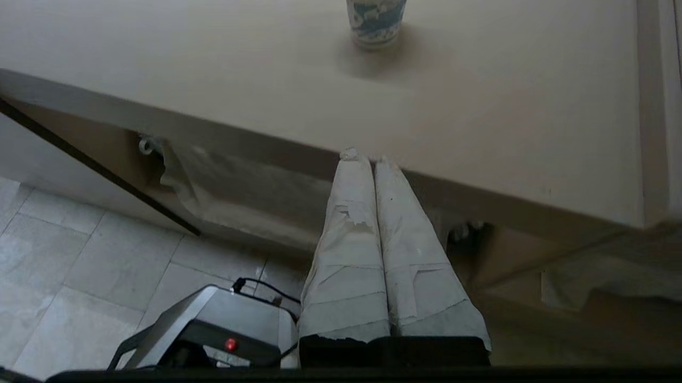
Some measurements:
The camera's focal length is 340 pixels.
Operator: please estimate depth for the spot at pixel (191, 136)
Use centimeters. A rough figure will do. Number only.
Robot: 40
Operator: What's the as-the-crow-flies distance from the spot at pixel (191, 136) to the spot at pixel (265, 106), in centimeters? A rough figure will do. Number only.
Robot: 12
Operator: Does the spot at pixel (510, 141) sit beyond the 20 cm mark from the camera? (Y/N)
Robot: Y
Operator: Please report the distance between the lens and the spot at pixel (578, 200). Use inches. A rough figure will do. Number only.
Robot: 12
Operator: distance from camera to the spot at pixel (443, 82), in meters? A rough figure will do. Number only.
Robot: 0.35
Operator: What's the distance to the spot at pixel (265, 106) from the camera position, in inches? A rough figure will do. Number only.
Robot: 13
